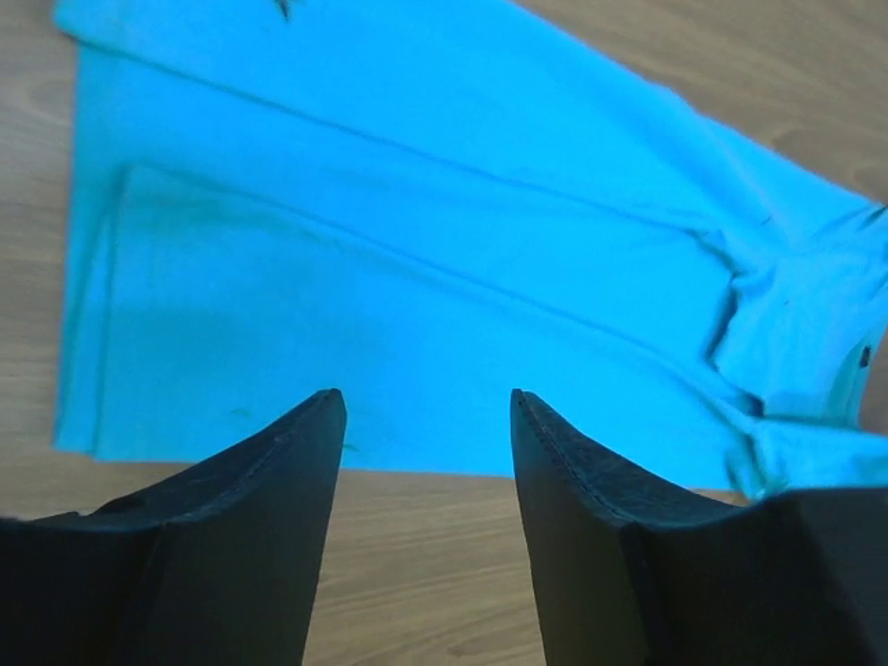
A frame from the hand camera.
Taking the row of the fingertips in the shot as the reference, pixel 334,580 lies below it.
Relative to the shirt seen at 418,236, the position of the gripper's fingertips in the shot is lower.
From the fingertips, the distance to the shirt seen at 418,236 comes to 13.0 cm.
